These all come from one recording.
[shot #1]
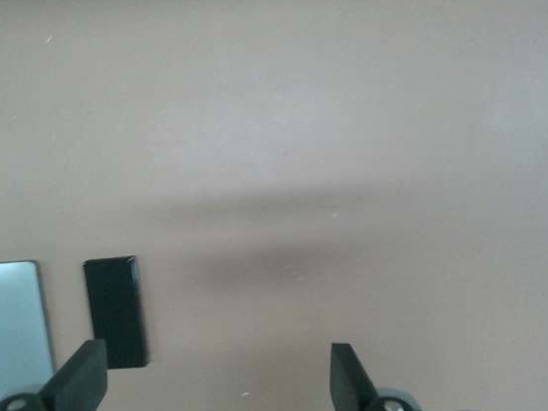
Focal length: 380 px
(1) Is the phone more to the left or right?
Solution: left
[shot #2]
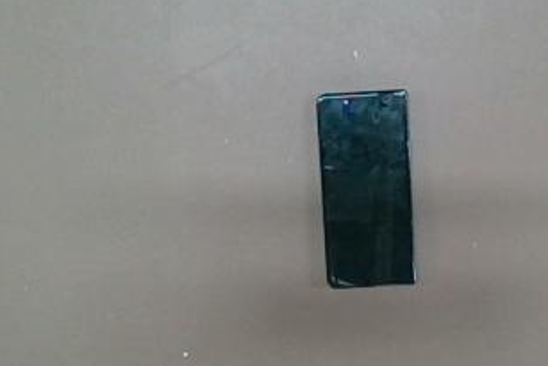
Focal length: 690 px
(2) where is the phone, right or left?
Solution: right
